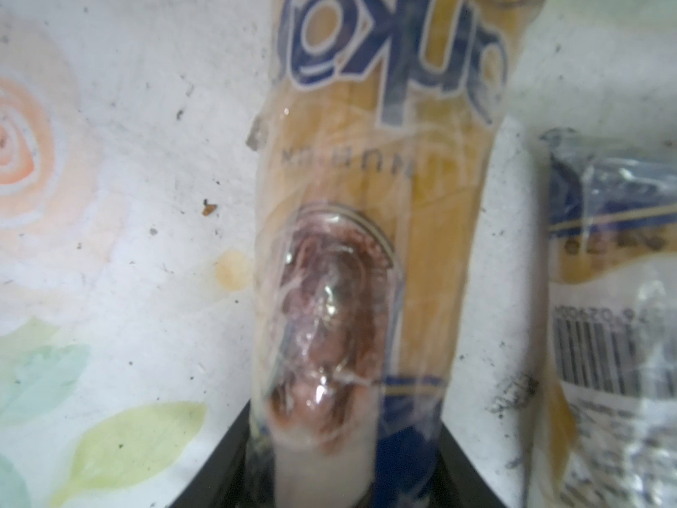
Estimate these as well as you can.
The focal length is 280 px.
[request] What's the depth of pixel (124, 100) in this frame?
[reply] Approximately 9 cm.
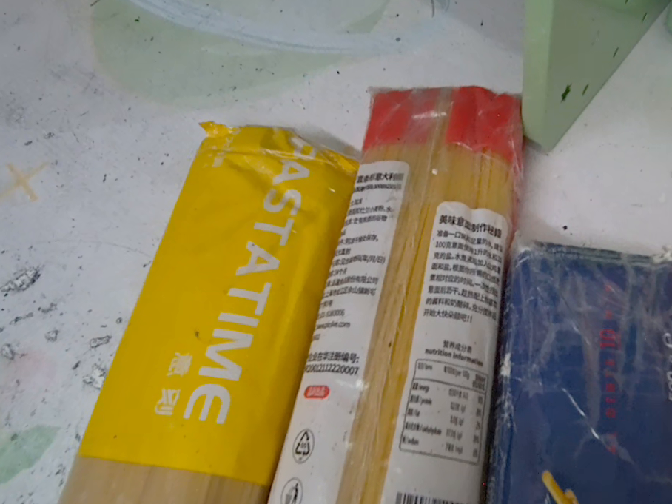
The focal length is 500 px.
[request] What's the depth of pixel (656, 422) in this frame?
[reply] Approximately 14 cm.
